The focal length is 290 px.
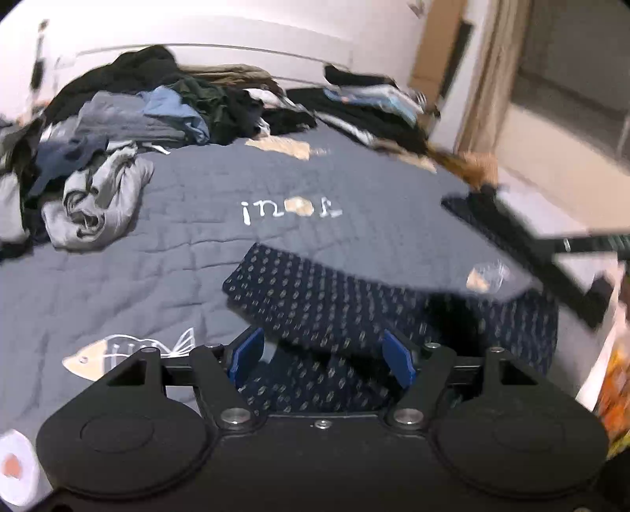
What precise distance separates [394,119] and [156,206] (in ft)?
2.987

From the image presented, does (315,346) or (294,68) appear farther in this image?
(294,68)

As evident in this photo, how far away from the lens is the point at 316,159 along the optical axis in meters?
0.773

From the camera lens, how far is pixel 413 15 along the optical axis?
1.550 meters

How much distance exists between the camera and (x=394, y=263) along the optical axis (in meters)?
0.441

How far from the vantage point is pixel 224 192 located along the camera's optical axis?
499mm

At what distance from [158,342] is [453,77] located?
2.190 m

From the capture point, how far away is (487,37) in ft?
3.892

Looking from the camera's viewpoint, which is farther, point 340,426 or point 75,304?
point 75,304

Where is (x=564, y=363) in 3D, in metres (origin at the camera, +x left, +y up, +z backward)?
(-0.386, -0.165, -0.333)

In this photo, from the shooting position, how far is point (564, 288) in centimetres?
46.5

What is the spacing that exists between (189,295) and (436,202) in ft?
2.077

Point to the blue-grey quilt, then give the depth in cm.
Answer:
(197, 220), 40.9 cm

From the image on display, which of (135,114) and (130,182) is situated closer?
(130,182)

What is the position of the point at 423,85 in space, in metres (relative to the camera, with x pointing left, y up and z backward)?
(-0.714, 1.249, -1.751)

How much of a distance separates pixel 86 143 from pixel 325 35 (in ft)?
5.590

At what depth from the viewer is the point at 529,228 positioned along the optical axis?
1.771ft

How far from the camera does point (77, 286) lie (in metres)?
0.248
